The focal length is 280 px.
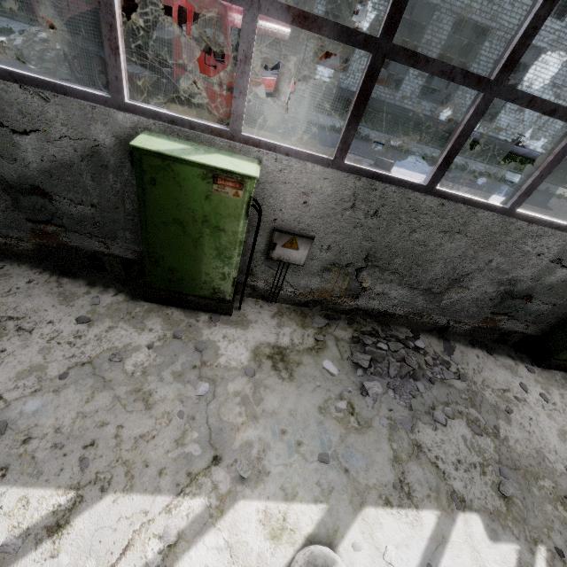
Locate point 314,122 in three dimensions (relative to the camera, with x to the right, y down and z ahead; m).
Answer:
(1.69, -8.89, 15.68)

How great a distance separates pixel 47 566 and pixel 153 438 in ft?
3.90

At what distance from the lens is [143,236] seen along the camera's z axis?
148 inches

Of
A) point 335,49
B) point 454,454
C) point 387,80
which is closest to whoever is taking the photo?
point 454,454

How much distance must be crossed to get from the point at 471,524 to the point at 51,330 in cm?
598

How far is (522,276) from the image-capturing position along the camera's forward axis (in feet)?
15.9

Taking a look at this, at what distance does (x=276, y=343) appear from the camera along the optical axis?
4.67m

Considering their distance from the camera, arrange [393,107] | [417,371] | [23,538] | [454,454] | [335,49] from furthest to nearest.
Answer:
[335,49]
[393,107]
[417,371]
[454,454]
[23,538]

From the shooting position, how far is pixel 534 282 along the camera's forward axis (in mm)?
4922

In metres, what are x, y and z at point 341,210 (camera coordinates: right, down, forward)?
(0.82, -1.03, 3.99)

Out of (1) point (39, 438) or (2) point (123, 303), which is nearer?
(1) point (39, 438)

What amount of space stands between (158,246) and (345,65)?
2797cm

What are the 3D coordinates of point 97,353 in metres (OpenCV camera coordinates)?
(-2.50, 0.94, 3.82)

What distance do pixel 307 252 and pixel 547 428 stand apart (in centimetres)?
510

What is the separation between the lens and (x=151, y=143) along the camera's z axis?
10.1 feet

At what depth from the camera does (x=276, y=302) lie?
5.31m

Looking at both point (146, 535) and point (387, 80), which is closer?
point (146, 535)

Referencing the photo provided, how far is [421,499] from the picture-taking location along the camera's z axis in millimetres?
3562

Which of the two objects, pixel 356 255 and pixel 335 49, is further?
pixel 335 49

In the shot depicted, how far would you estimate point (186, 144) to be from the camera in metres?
3.27

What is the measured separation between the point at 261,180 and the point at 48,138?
2554 mm

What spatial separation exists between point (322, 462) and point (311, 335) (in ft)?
6.40

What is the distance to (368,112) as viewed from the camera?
857 inches
